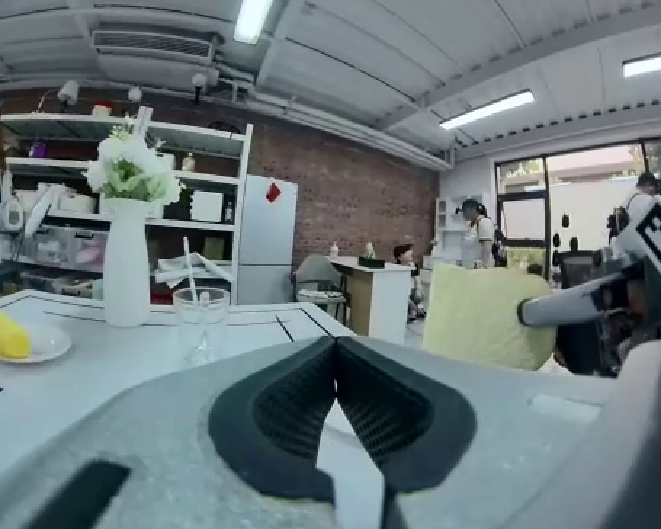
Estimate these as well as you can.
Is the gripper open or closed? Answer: The gripper looks closed, with its fingertips touching.
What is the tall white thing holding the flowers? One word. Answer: Vase
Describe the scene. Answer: A wrist or gripper camera looks across a white table with a vase of flowers, a glass and a plate holding something yellow. Behind it are white shelves, a fridge and a brick wall, with a few people near the windows. On the right, another arm is near a pale yellow, sponge-like object.
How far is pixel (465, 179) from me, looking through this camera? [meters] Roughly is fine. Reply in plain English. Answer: Close to 3.8 m.
